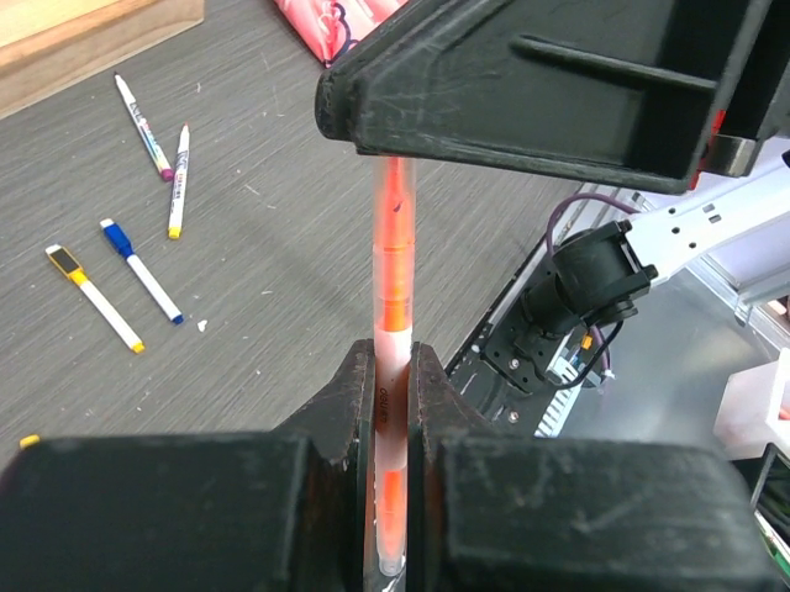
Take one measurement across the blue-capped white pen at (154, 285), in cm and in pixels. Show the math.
True span ≈ 11.2 cm
Edge pixels: (104, 219), (181, 322)
Span in the image = √((181 - 104)² + (322 - 219)²) = 129 px
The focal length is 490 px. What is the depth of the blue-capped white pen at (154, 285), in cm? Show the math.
Distance from the camera = focal length · true span / span in the image = 490 · 11.2 / 129 = 42.5 cm
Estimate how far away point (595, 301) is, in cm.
43.3
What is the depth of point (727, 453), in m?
0.571
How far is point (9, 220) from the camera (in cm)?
39.4
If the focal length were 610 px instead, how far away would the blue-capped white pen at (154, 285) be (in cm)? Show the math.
Distance from the camera = focal length · true span / span in the image = 610 · 11.2 / 129 = 53.0 cm
